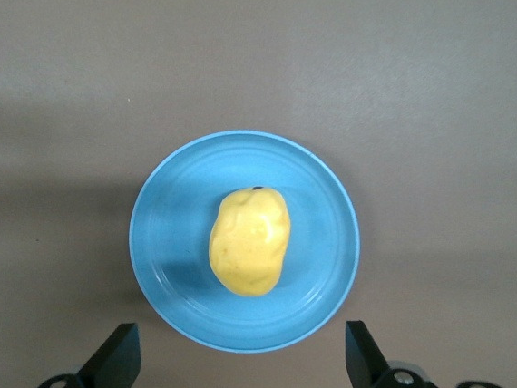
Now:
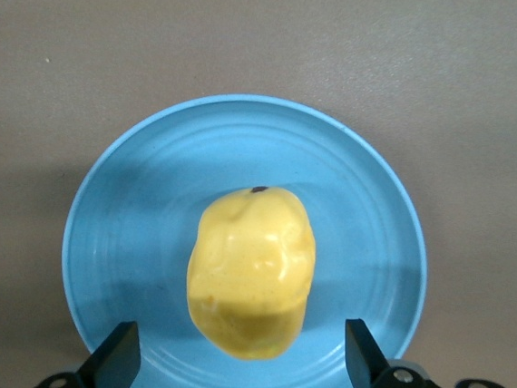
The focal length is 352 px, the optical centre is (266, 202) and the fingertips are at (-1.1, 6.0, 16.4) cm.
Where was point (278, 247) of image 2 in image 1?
[267, 222]
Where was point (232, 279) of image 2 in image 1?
[238, 239]
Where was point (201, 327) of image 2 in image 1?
[217, 271]
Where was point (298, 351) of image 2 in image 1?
[277, 298]
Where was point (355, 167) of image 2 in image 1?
[319, 179]
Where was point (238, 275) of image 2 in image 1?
[242, 236]
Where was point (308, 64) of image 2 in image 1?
[292, 111]
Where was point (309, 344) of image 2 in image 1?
[285, 295]
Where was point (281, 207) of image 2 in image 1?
[270, 198]
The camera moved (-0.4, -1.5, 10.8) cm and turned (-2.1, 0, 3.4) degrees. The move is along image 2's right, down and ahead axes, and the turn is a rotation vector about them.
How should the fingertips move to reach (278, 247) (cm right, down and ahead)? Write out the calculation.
In image 1: (267, 222)
Lens distortion: small
With the camera's turn undone = (267, 222) rotated by (2.1, 0, -3.4) degrees = (268, 209)
Shift in y = 209 - 247 = -38 px
Pixels from centre = 209 - 202 = 7 px
Depth = (focal length × move down - pixels from centre × move ahead) / shift = (352 × (-1.5) - 7 × 10.8) / (-38) = (-528 - 75.6) / (-38) = -603.6 / (-38) = 15.9 cm
Right of the camera = (x - centre x) × depth / focal length = (278 - 266) × 15.9 / 352 = 0.5 cm
Down from the camera = (y - centre y) × depth / focal length = (247 - 202) × 15.9 / 352 = 2.0 cm
From the fingertips = (right, down, depth) - fingertips = (0.5, 2.0, 15.9) - (-1.1, 6.0, 16.4) = (1.6, -4.0, -0.5) cm
Would the fingertips close on that exact spot? no
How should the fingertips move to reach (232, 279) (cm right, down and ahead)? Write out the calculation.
In image 1: (238, 239)
Lens distortion: small
With the camera's turn undone = (238, 239) rotated by (2.1, 0, -3.4) degrees = (240, 228)
Shift in y = 228 - 279 = -51 px
Pixels from centre = 228 - 202 = 26 px
Depth = (focal length × move down - pixels from centre × move ahead) / shift = (352 × (-1.5) - 26 × 10.8) / (-51) = (-528 - 280.8) / (-51) = -808.8 / (-51) = 15.9 cm
Right of the camera = (x - centre x) × depth / focal length = (232 - 266) × 15.9 / 352 = -1.5 cm
Down from the camera = (y - centre y) × depth / focal length = (279 - 202) × 15.9 / 352 = 3.5 cm
From the fingertips = (right, down, depth) - fingertips = (-1.5, 3.5, 15.9) - (-1.1, 6.0, 16.4) = (-0.4, -2.5, -0.5) cm
Would the fingertips close on that exact spot? no
